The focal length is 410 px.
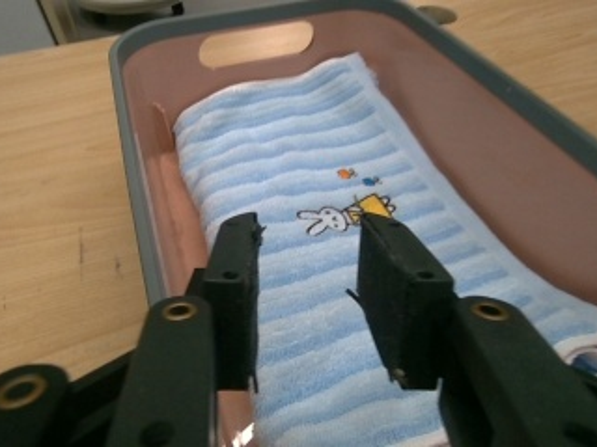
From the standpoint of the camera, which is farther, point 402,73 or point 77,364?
point 402,73

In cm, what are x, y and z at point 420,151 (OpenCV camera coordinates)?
(8.0, -4.8, 27.5)

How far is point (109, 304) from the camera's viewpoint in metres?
0.217

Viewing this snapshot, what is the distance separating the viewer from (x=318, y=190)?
25.1 cm

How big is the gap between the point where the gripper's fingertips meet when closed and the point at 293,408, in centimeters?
8.4

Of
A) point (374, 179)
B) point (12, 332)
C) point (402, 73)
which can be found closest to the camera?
point (12, 332)

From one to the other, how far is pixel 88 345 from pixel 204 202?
101 millimetres

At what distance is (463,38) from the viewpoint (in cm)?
43.5

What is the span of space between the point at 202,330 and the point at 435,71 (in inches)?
9.60

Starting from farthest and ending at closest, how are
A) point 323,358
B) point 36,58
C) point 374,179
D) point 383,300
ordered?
point 36,58, point 374,179, point 323,358, point 383,300

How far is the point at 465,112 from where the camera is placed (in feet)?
0.795

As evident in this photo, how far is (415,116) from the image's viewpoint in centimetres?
28.4

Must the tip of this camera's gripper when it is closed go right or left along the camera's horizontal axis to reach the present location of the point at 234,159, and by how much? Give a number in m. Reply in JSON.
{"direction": "left", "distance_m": 0.043}

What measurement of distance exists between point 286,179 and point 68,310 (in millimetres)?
147

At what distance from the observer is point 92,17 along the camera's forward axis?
166.0 cm

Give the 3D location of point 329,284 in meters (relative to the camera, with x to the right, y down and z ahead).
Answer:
(0.015, 0.031, 0.208)

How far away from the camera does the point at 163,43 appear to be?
0.828ft

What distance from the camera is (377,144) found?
281 millimetres

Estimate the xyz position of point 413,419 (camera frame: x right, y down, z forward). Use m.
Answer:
(0.044, 0.075, 0.158)

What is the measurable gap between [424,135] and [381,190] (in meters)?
0.056

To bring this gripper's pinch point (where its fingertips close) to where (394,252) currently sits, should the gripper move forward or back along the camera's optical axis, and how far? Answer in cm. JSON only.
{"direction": "back", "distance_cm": 2.8}

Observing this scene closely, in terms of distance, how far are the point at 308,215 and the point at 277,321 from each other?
70 millimetres

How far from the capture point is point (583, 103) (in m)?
0.363

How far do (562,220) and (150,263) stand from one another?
7.43 inches

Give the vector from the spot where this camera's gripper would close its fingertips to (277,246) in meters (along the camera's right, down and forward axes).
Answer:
(-0.013, 0.005, 0.105)

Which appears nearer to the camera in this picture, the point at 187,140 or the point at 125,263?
the point at 125,263

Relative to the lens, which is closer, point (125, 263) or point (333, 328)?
point (333, 328)
